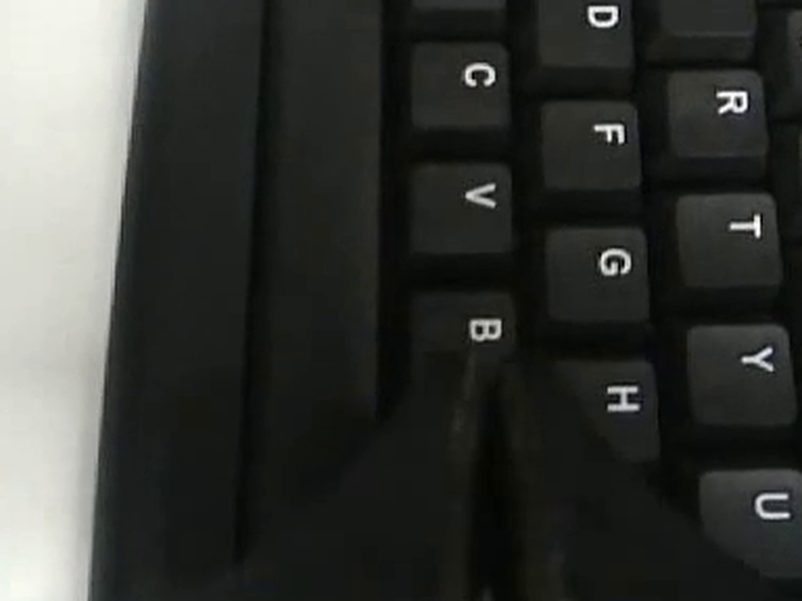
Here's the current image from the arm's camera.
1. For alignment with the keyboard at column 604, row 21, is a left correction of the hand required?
No.
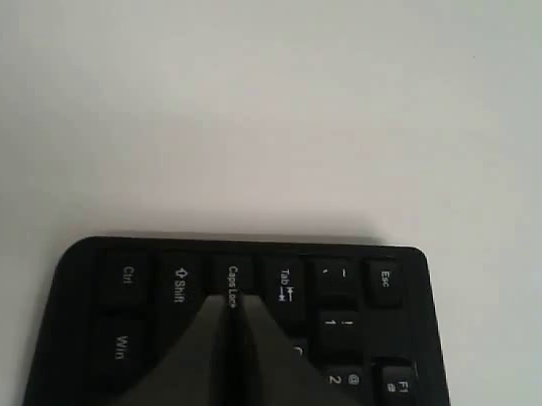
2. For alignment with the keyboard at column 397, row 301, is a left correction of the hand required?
No.
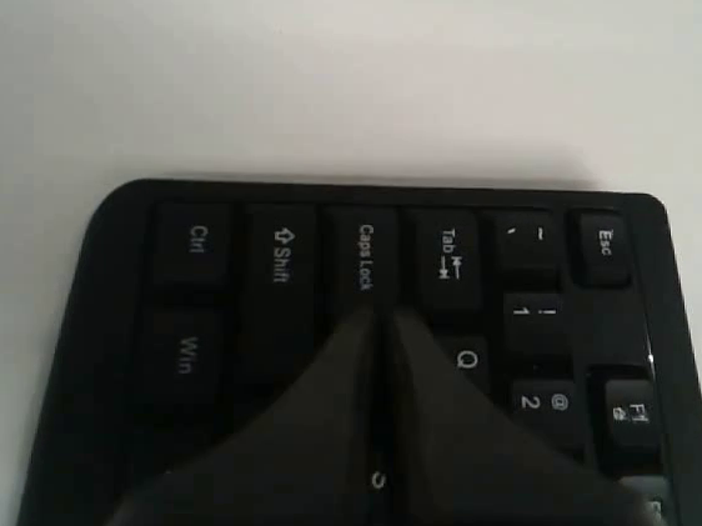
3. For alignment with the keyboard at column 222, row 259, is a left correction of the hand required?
Yes.
